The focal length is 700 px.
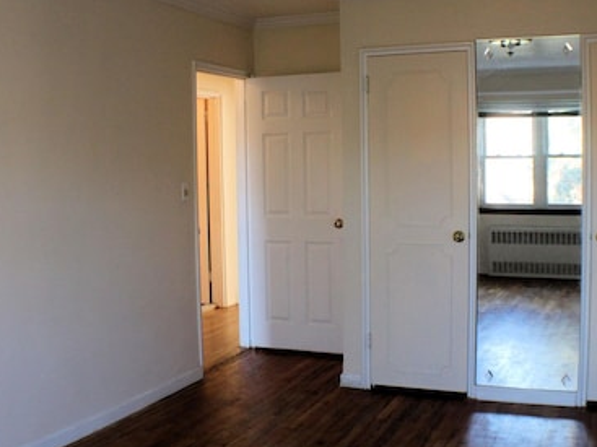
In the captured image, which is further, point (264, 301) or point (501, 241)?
point (264, 301)

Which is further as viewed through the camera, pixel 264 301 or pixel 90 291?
pixel 264 301

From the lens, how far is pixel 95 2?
3.77m

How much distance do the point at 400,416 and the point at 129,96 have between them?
2.38 m

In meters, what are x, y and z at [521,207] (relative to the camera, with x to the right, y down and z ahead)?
(1.38, -0.10, 4.37)

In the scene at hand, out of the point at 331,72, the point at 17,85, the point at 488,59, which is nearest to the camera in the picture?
the point at 17,85

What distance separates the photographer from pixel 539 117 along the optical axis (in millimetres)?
4205

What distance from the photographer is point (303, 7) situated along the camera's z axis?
483cm

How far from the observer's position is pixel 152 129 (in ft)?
13.8

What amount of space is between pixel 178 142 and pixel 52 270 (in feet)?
4.18

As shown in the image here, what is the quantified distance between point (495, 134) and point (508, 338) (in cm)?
129

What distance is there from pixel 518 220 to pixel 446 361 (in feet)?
3.26

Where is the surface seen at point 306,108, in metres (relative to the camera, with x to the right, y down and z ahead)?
(0.06, -0.84, 5.10)

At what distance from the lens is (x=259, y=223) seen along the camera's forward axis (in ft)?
17.5

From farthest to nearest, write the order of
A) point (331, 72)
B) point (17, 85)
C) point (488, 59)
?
point (331, 72), point (488, 59), point (17, 85)

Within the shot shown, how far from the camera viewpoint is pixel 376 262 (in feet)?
14.4

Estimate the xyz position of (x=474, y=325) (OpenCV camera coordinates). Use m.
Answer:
(1.05, 0.61, 4.23)

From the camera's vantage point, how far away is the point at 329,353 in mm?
5204

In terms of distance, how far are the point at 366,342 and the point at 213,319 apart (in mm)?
2270

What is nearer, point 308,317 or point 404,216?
point 404,216

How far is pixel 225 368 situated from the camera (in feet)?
16.3

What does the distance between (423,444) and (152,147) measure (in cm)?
227

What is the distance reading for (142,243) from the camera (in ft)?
13.6
